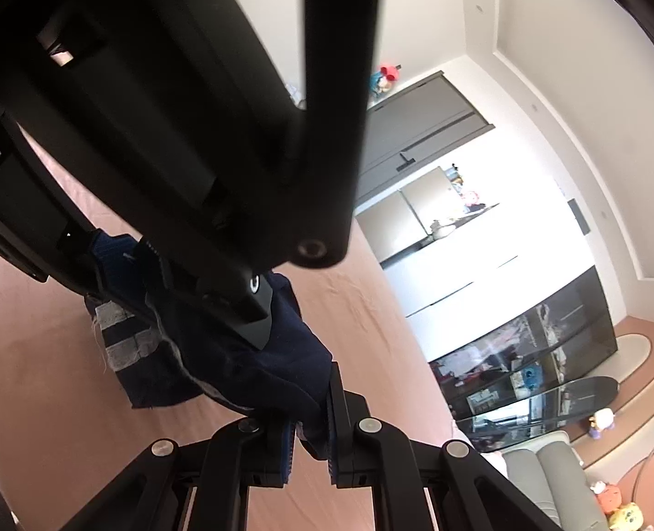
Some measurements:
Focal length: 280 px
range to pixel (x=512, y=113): 2.0m
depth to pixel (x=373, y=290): 0.9m
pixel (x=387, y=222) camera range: 2.2m
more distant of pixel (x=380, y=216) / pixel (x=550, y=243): pixel (x=380, y=216)
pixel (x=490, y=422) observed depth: 1.7m
